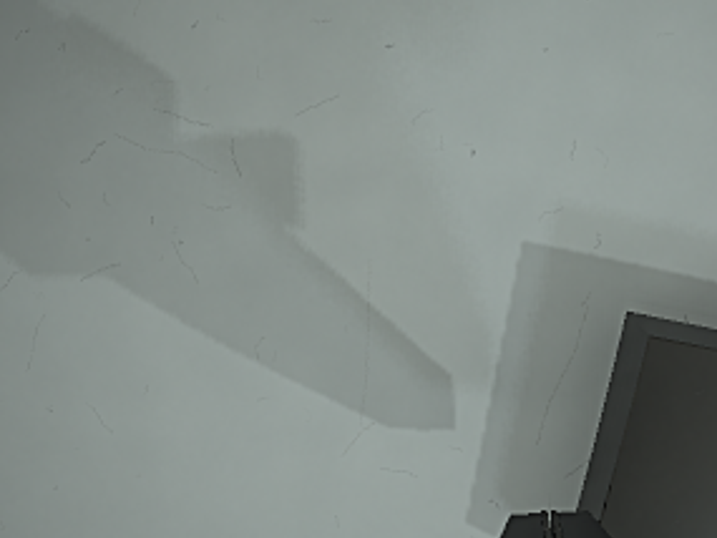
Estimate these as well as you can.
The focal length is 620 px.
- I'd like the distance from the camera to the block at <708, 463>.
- approx. 4.6 inches
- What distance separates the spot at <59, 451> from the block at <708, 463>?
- approx. 8.1 inches
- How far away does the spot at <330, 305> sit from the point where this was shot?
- approx. 6.6 inches
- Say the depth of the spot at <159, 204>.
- approx. 7.0 inches
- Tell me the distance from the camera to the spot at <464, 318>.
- approx. 6.2 inches
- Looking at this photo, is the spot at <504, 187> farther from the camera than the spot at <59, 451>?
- no
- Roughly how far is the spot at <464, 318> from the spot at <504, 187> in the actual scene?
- approx. 1.4 inches
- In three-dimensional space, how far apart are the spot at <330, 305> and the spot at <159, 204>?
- approx. 2.4 inches
